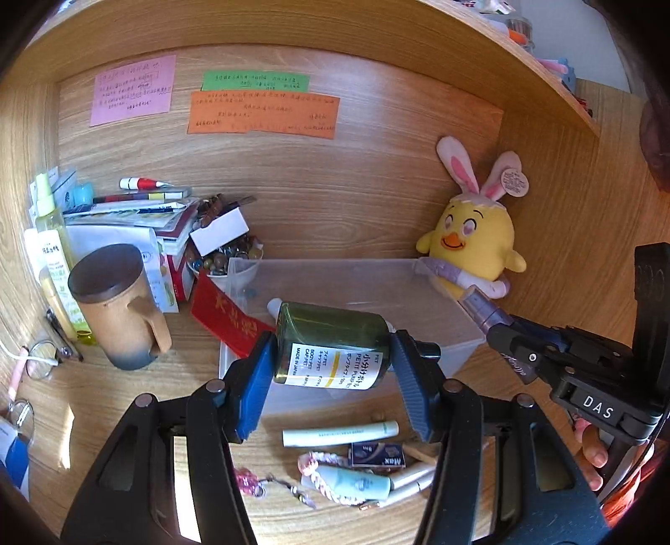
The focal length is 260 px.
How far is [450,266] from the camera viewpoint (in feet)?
1.13

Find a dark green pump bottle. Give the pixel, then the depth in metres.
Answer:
(331, 346), 0.104 metres

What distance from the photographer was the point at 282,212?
1.243 feet

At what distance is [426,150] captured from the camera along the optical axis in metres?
0.37

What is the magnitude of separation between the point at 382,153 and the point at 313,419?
367 millimetres

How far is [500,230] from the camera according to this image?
0.32 m

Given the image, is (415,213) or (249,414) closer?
(249,414)

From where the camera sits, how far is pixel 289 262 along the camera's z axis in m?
0.30

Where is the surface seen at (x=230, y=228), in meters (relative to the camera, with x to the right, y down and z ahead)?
(-0.129, -0.052, 0.297)

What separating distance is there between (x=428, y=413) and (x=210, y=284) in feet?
0.60

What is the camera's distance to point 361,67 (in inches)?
10.87

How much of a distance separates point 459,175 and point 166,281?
18.29 inches

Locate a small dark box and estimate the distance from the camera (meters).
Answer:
(376,455), 0.180 meters

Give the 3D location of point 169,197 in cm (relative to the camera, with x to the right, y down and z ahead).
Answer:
(-20.8, -9.2, 26.6)

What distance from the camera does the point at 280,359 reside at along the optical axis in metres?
0.10

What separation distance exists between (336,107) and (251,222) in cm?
21.2

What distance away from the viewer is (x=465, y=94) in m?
0.32

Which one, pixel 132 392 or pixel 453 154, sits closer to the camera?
pixel 132 392

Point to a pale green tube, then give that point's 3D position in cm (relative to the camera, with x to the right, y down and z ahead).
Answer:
(338, 432), at (0.4, 14.2, 19.4)

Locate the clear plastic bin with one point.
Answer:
(456,352)

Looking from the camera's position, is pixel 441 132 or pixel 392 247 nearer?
pixel 441 132

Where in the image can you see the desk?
(125, 402)
